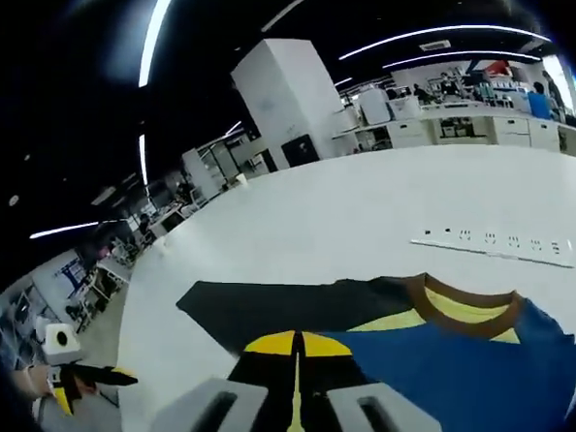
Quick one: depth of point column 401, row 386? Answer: Looks like 4.0 inches.
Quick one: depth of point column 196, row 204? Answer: Looks like 188.5 inches.
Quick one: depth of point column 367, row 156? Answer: Looks like 32.5 inches.
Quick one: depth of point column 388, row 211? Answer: Looks like 14.5 inches.
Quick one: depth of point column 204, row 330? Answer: Looks like 10.9 inches.
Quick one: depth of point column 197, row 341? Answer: Looks like 10.1 inches.
